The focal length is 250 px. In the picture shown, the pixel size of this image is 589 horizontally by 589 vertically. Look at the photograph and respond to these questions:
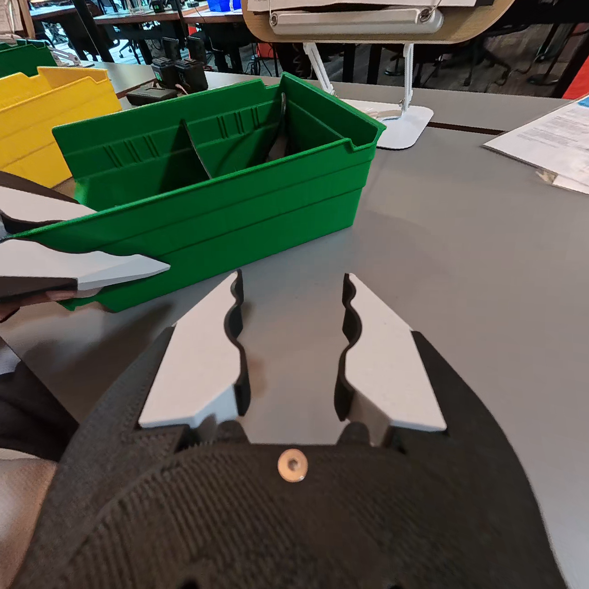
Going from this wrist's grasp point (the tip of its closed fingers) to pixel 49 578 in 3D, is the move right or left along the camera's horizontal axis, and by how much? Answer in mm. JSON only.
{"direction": "left", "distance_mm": 39}

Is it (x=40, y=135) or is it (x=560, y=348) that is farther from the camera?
(x=40, y=135)

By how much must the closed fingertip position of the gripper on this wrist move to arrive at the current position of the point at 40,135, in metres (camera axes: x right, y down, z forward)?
(-0.372, -0.218, 0.209)

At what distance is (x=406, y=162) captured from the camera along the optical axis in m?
0.356

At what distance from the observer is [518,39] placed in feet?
10.186

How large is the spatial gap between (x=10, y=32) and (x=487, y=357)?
4.793 feet

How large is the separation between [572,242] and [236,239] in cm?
32.7

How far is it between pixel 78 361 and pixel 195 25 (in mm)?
2538

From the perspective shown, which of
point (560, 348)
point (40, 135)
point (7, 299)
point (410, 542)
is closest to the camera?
point (410, 542)

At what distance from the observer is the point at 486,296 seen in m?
0.217

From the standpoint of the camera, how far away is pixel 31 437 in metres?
0.245

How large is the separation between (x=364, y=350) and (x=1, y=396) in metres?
0.414

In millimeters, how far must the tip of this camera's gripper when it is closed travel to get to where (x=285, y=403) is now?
98

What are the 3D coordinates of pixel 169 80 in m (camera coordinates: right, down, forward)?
(-0.323, -0.553, 0.639)

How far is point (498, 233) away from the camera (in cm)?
26.0

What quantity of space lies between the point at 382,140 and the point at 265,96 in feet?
0.625

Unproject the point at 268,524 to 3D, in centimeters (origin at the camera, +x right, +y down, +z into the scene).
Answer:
(-0.4, 3.9, 4.2)

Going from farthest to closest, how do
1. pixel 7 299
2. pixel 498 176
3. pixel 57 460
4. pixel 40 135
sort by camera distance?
pixel 40 135, pixel 498 176, pixel 57 460, pixel 7 299

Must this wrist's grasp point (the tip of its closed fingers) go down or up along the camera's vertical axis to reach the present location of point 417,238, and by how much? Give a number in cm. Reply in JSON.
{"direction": "up", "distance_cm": 4.6}

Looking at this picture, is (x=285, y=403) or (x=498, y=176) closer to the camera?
(x=285, y=403)

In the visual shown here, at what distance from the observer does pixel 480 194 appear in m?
0.299

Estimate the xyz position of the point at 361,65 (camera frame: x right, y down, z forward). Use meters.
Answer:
(0.769, -2.625, 2.837)

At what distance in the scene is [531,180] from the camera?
306mm

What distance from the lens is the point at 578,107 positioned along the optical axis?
40.1cm

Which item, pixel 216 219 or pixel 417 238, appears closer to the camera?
pixel 216 219

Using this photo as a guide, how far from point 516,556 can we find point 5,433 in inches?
15.92

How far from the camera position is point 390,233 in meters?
0.273
